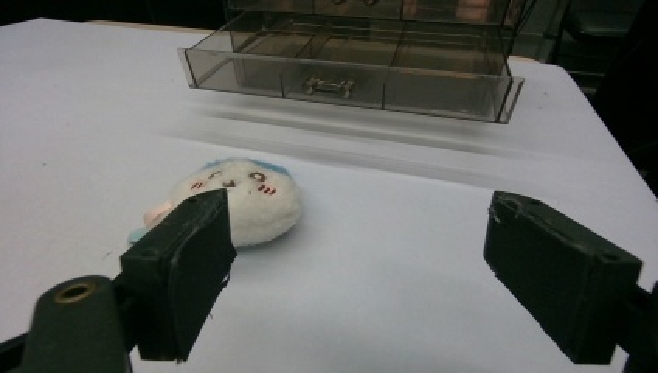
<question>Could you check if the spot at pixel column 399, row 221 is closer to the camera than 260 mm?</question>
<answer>yes</answer>
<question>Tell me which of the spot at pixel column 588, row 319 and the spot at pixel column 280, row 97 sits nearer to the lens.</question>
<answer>Comparing how far the spot at pixel column 588, row 319 and the spot at pixel column 280, row 97 are from the camera, the nearer is the spot at pixel column 588, row 319.</answer>
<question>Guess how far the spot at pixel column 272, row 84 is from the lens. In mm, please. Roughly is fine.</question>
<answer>Along the camera's viewing axis, the spot at pixel column 272, row 84 is 239 mm out.</answer>
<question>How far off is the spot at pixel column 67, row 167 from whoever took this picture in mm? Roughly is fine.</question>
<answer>Judging by eye, the spot at pixel column 67, row 167 is 231 mm from the camera.</answer>
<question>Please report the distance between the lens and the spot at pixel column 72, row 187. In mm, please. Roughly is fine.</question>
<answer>The range from the camera to the spot at pixel column 72, row 187 is 213 mm.</answer>
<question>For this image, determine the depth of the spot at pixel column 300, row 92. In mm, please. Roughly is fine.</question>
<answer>Measured from the camera, the spot at pixel column 300, row 92 is 235 mm away.</answer>
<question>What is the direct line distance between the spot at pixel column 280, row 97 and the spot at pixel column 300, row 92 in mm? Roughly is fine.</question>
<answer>A string stretched from the spot at pixel column 280, row 97 to the spot at pixel column 300, row 92 would measure 17 mm.</answer>
